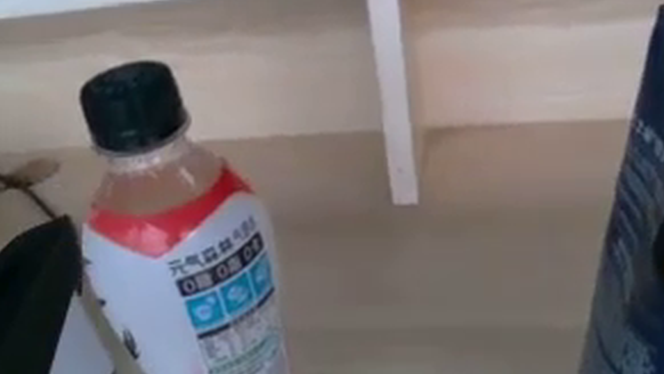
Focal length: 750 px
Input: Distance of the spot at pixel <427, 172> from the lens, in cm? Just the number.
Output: 53.0
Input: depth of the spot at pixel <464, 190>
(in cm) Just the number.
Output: 50.4
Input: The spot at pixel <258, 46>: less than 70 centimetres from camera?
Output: Yes.
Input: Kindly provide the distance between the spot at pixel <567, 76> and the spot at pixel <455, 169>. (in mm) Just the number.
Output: 107
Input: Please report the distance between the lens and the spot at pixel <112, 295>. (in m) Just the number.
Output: 0.232
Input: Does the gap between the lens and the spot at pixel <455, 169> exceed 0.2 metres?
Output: Yes.
